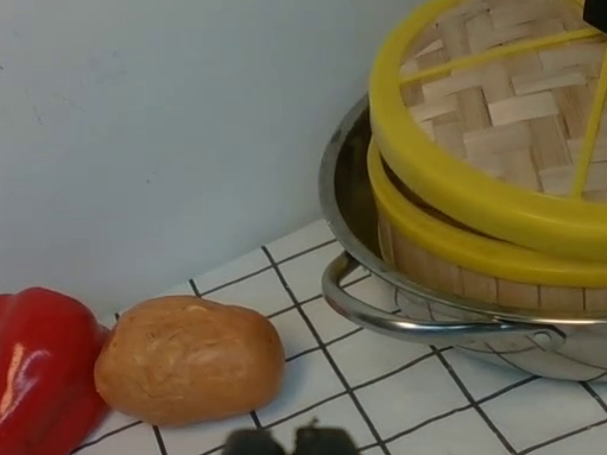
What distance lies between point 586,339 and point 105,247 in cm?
28.1

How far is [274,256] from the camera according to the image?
630mm

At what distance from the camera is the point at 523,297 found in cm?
46.6

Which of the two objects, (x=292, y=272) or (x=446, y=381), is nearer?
(x=446, y=381)

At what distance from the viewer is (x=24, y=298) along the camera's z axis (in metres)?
0.529

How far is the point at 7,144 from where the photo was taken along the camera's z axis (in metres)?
0.555

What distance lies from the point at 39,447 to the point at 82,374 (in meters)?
0.041

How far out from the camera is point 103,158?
0.581 metres

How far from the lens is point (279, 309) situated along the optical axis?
58.8cm

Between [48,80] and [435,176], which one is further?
[48,80]

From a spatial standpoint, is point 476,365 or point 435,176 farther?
point 476,365

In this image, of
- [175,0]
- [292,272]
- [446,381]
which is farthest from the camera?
[292,272]

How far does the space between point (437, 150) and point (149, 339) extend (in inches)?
6.35

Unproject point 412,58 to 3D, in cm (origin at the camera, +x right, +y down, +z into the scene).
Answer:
(5.5, -8.5, 54.6)

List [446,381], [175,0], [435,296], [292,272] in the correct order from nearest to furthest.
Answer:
1. [435,296]
2. [446,381]
3. [175,0]
4. [292,272]

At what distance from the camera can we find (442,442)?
1.586 feet

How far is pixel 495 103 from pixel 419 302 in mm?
101

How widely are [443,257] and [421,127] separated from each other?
0.065 m

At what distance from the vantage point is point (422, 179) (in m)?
0.480

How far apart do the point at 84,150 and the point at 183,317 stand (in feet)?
0.401

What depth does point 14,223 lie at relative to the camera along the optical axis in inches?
22.76

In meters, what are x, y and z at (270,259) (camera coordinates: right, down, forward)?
(-0.020, 0.019, 0.627)

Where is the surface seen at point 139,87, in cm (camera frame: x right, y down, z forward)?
(-8.7, -7.5, 56.9)
